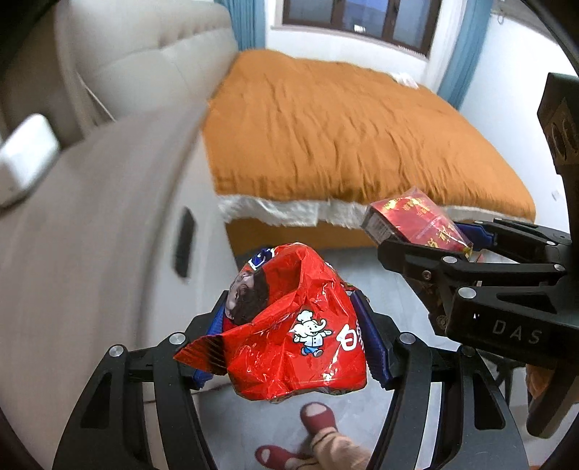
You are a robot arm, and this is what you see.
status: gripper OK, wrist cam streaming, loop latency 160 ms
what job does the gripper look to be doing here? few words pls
picking up crumpled wrappers

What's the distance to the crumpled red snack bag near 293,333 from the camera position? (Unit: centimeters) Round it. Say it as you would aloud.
Eight centimetres

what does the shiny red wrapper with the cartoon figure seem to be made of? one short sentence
It looks like thin plastic or foil film.

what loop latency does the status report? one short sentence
The loop latency is 160 ms.

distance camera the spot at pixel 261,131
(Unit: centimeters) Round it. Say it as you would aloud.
Sixty-four centimetres

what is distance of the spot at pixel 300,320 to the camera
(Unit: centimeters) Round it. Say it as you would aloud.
Eight centimetres

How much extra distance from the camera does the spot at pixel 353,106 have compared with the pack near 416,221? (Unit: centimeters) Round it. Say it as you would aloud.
Seventy-four centimetres

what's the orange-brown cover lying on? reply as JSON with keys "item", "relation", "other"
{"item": "orange-brown cover", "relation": "on", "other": "bed"}

